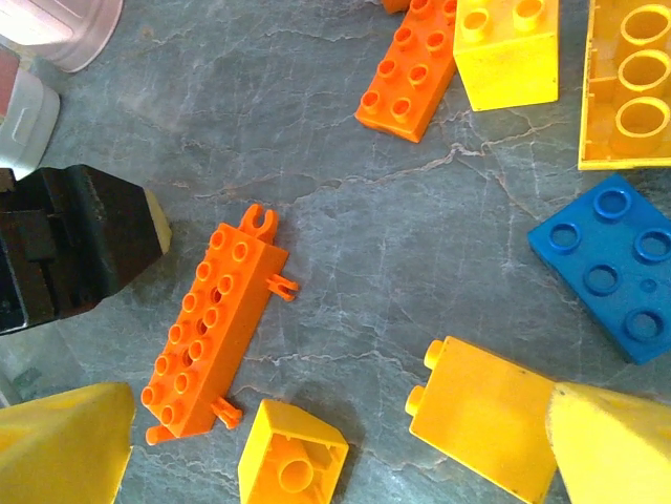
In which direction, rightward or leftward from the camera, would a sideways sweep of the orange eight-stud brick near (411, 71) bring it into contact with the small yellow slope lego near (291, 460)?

leftward

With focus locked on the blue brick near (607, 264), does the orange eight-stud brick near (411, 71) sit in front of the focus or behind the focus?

behind the focus

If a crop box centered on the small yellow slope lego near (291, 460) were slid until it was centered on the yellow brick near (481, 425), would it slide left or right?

right

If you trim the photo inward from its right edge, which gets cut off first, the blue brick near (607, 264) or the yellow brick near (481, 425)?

the blue brick

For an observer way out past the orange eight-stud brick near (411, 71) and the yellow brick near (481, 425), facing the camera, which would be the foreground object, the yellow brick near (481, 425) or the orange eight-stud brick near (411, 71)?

the orange eight-stud brick

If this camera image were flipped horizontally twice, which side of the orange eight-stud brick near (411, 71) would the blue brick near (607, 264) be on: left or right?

right

